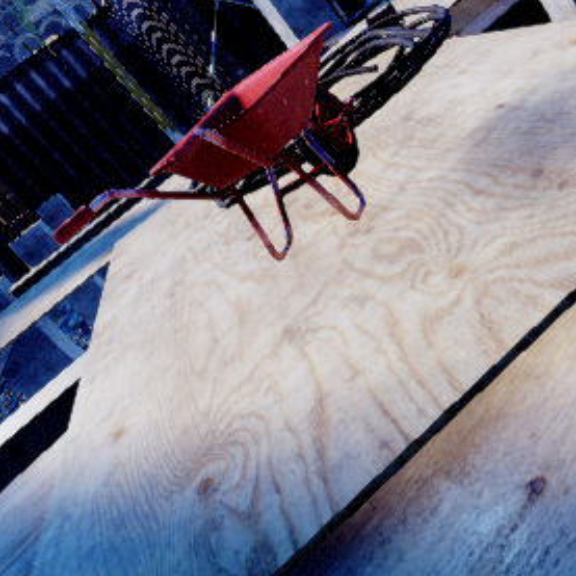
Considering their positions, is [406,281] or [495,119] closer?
[406,281]

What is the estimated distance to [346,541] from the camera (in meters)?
1.27

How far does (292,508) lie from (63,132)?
1952cm

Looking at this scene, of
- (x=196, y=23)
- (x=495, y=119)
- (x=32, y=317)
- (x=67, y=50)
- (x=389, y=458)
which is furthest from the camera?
(x=67, y=50)

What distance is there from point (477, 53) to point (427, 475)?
2.23 metres

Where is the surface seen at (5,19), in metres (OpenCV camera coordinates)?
(-13.14, -12.83, 32.13)

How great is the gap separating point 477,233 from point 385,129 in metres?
1.38

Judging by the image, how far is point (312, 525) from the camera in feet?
4.12

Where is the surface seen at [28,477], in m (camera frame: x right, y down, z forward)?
(-0.89, 0.64, 2.69)

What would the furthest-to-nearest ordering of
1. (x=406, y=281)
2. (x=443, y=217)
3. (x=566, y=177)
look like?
(x=443, y=217)
(x=406, y=281)
(x=566, y=177)

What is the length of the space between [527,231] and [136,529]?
1117 mm

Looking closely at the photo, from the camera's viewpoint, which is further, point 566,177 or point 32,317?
point 32,317

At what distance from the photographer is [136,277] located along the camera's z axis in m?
3.84

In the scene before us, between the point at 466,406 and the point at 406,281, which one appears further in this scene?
the point at 406,281

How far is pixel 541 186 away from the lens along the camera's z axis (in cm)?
156

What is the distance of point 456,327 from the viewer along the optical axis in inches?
54.4

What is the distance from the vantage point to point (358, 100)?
3690mm

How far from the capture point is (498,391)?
1.25 m

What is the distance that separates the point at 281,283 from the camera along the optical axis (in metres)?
2.27

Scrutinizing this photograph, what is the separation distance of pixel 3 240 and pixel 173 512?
767 inches

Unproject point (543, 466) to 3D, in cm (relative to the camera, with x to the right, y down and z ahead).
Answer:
(41, 28, 106)

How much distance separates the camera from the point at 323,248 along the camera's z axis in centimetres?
226

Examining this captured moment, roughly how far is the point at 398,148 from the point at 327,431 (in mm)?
1427
